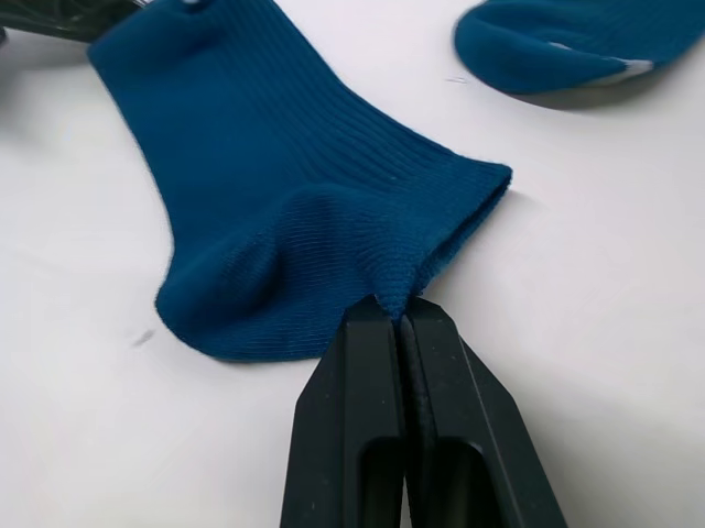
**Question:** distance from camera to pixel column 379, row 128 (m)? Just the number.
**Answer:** 0.138

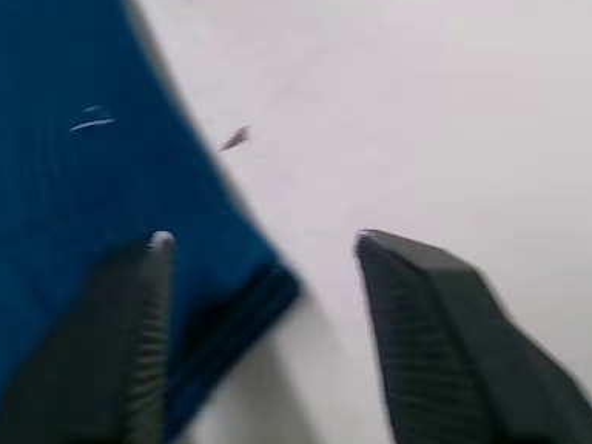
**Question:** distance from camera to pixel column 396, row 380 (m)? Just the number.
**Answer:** 0.088

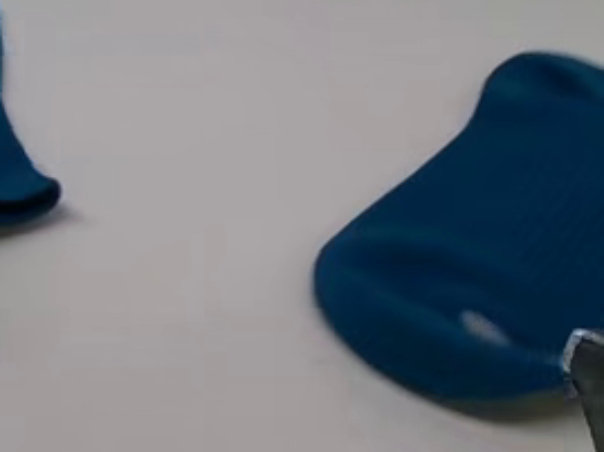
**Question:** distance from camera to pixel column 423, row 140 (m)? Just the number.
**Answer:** 0.305

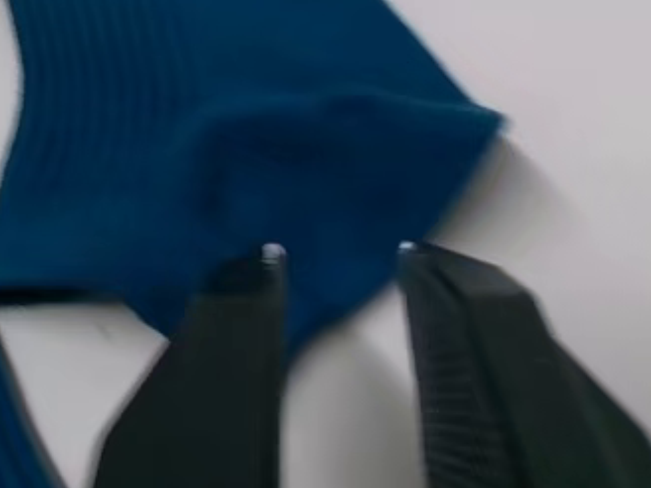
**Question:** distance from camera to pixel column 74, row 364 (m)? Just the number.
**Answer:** 0.132

